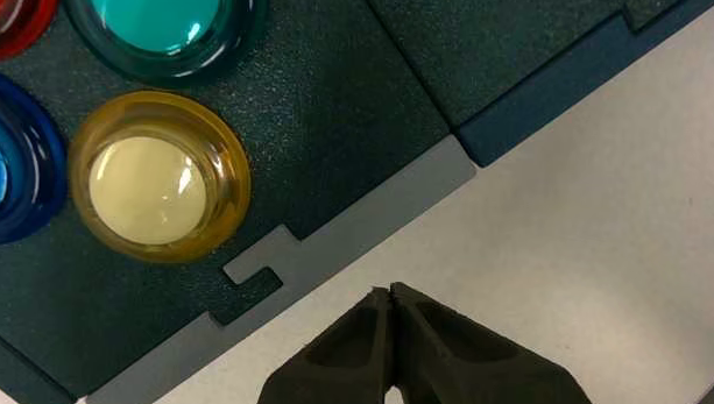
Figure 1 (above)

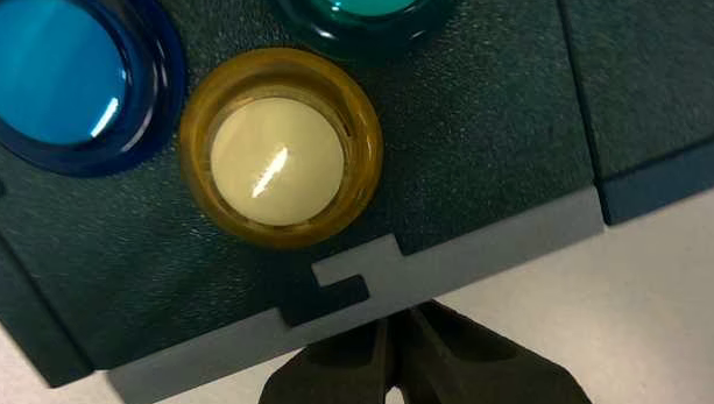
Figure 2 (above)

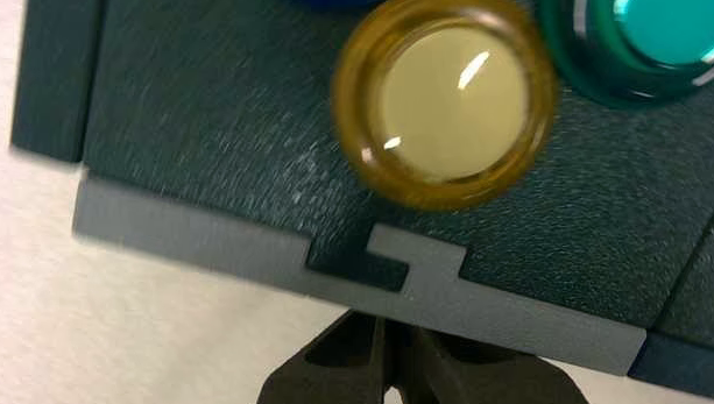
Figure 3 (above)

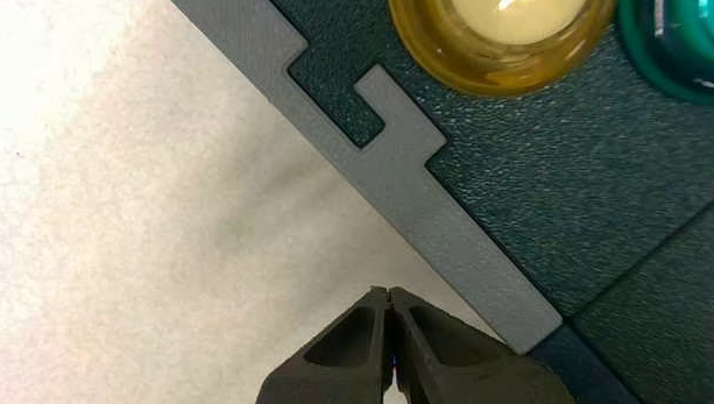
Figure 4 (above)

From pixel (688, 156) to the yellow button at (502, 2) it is 4.1 centimetres.
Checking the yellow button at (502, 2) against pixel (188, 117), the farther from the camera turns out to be pixel (188, 117).
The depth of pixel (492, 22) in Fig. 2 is 7.8 centimetres.
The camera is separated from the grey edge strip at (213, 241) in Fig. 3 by 8.3 centimetres.
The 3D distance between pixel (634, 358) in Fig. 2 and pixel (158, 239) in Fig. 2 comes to 20.7 centimetres.
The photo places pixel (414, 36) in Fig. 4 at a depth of 7.2 centimetres.
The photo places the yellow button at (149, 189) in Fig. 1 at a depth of 8.8 centimetres.
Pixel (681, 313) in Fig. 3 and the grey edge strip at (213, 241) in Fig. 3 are 8.1 centimetres apart.
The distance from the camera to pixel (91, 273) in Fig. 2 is 8.7 centimetres.
